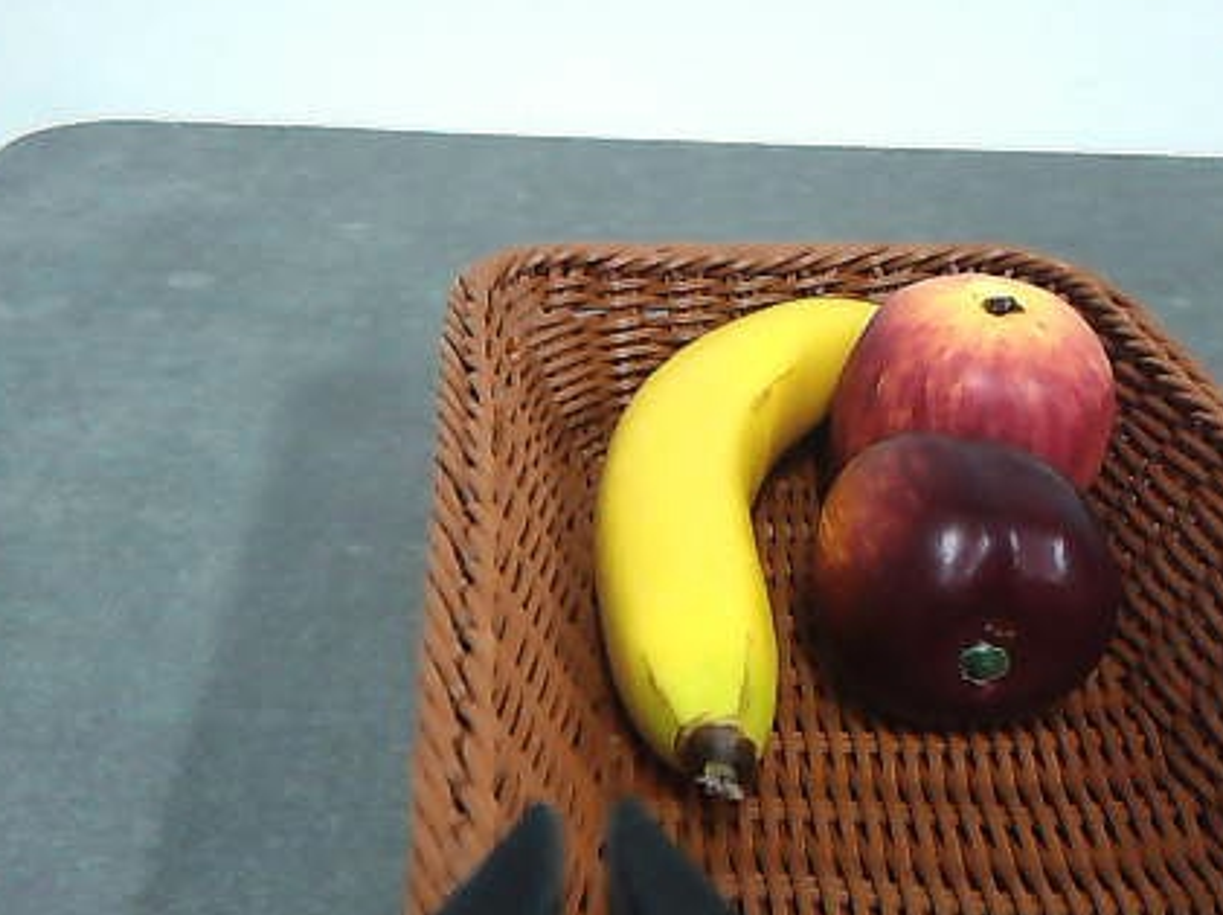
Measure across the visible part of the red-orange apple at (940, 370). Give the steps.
Actual size ≈ 6.5 cm
Endpoints: (847, 363), (1113, 385)
Apparent size = √((1113 - 847)² + (385 - 363)²) = 267 px
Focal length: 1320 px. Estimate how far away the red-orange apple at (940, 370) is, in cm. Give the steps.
Distance = focal length · actual size / apparent size = 1320 · 6.5 / 267 = 32.1 cm
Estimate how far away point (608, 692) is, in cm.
29.7
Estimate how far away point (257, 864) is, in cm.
26.9
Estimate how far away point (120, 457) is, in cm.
40.3
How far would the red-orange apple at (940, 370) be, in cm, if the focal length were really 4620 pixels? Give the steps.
Distance = focal length · actual size / apparent size = 4620 · 6.5 / 267 = 112.5 cm
